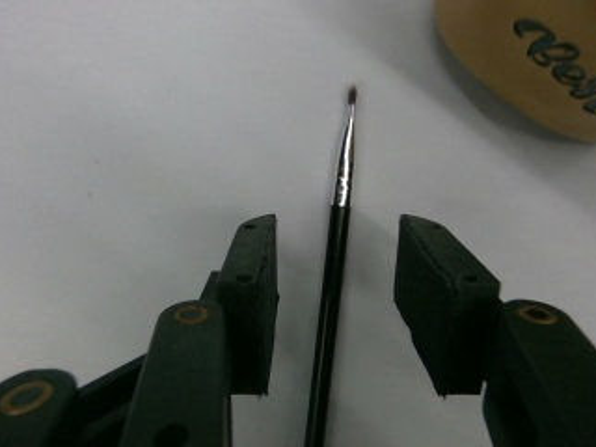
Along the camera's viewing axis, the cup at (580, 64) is 8.7 cm out.
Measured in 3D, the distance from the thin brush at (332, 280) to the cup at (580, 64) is 8.0 cm.
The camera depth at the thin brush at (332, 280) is 12.0 cm.
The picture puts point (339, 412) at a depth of 12.1 cm.
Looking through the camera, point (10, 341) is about 11.7 cm away.
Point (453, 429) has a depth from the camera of 12.2 cm.
